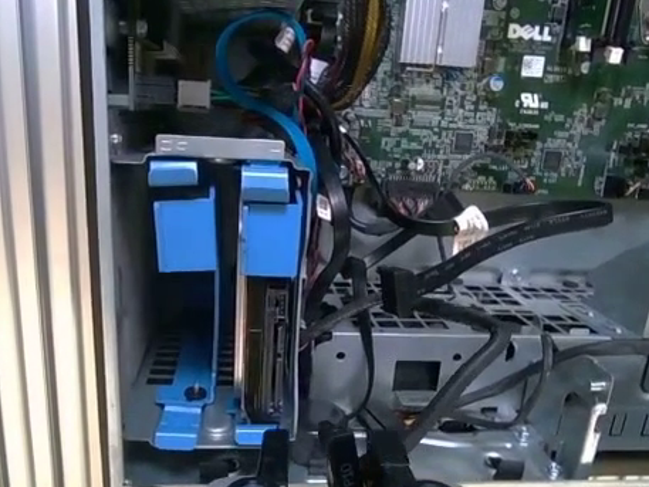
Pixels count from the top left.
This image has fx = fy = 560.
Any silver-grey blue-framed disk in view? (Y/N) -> Y
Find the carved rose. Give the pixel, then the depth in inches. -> no carved rose visible
